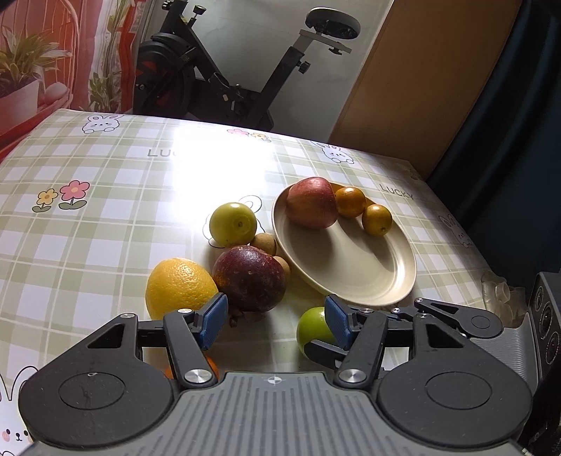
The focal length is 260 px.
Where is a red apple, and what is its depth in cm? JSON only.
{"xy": [310, 200], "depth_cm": 28.2}
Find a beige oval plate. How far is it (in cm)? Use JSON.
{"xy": [371, 271], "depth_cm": 30.5}
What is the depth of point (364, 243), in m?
0.34
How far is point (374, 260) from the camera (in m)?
0.32
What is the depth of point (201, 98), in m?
1.02
